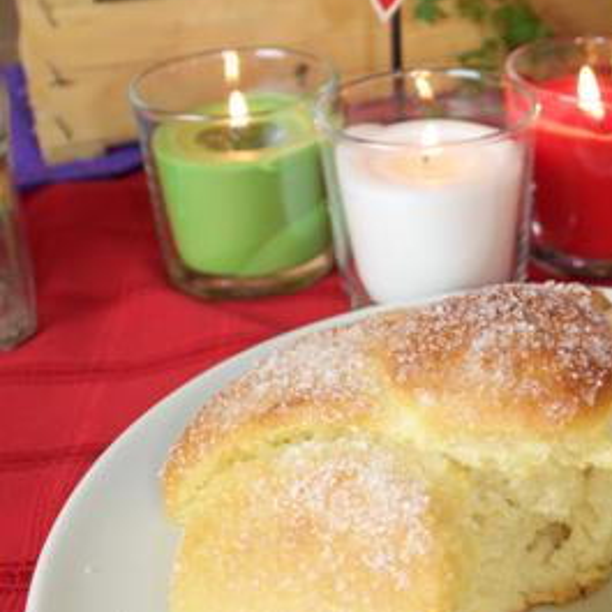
[request] In this picture, how far from the camera is the glass votive holder @ (236, 169)?
A. 0.624 metres B. 0.339 metres
[reply] A.
[request] Work out how far the white candle in glass holder @ (430, 206) is from the camera's viewpoint.
A. 0.354 metres B. 1.781 metres C. 0.607 metres D. 1.039 metres
[reply] C.
[request] If you measured straight from the glass votive holder @ (236, 169) to the white candle in glass holder @ (430, 206) with a ruler, what would you get?
A. 0.037 metres B. 0.128 metres C. 0.069 metres
[reply] C.
[request] Figure out whether the surface at (349, 490) or the surface at (282, 306) is nearer the camera.
A. the surface at (282, 306) B. the surface at (349, 490)
[reply] B.
